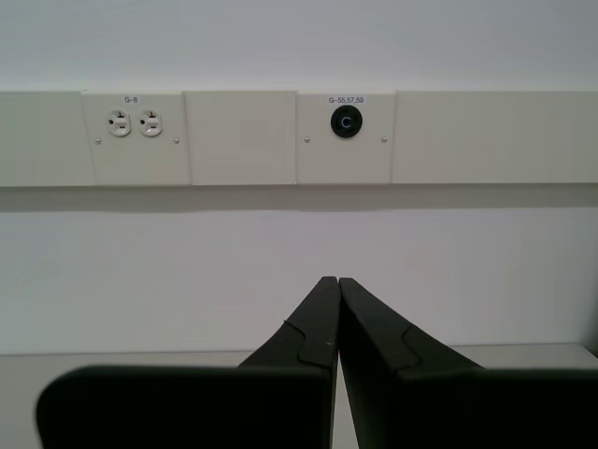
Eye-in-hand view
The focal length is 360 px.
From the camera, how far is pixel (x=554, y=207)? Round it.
53 cm
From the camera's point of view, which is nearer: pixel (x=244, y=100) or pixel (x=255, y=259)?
Pixel (x=244, y=100)
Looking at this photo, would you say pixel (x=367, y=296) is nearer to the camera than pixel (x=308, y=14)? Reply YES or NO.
YES
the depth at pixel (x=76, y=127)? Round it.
42 cm
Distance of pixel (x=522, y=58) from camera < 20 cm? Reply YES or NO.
NO
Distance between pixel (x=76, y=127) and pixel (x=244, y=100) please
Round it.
20 cm
